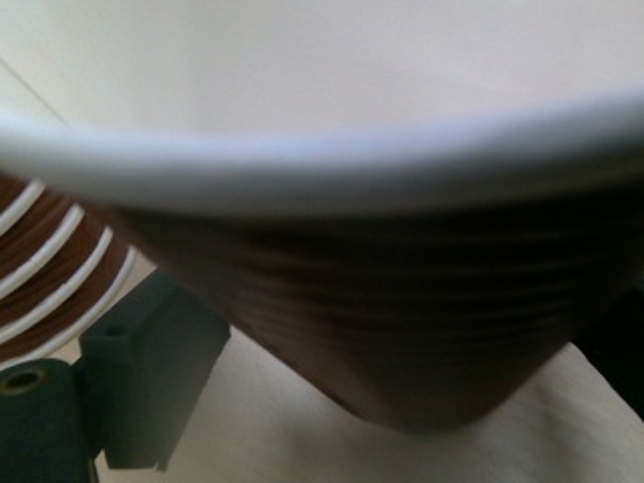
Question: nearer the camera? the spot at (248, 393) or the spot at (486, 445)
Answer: spot at (486, 445)

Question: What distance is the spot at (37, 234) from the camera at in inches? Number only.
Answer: 5.1

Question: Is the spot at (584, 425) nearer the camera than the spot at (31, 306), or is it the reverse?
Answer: spot at (584, 425)

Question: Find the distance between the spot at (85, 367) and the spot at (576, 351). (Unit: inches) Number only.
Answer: 4.5

